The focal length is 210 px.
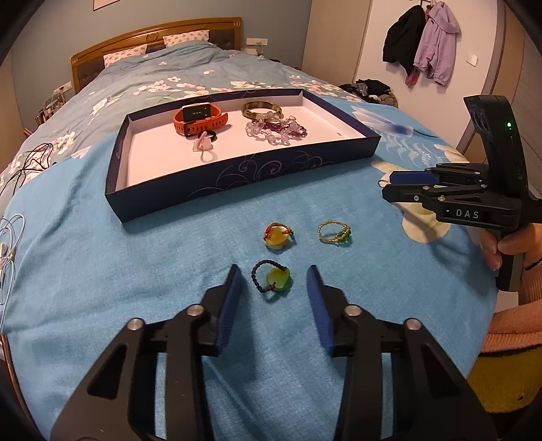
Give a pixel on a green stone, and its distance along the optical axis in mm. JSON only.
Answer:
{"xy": [272, 280], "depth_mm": 123}

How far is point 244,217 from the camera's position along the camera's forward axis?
0.526ft

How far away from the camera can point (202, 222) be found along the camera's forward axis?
152mm

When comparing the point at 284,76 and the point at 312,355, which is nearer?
the point at 312,355

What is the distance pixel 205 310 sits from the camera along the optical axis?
0.253ft

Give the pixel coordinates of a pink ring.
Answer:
(203, 145)

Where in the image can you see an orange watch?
[200, 118]

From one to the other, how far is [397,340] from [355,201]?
0.14 m

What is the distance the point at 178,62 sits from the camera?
110.2cm

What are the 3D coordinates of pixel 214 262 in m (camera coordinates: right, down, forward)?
(-0.039, 0.029, 0.132)

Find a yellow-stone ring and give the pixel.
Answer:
(277, 236)

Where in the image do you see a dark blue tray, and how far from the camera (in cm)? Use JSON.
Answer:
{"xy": [236, 169], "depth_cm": 16.5}

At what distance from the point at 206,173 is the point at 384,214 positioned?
0.16 metres

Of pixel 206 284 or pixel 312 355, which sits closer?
pixel 312 355

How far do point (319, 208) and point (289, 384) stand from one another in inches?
5.35

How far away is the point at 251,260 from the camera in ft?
0.45

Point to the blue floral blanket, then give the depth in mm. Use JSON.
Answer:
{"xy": [169, 254], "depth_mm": 131}

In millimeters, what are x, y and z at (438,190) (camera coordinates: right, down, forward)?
(136, -24, 131)

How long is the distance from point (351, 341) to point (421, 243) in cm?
15.0

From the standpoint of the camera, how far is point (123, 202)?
129mm

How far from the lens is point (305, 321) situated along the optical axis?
4.45 inches

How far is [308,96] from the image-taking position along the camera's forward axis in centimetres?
32.0

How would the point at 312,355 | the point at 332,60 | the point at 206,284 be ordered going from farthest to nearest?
the point at 332,60
the point at 206,284
the point at 312,355
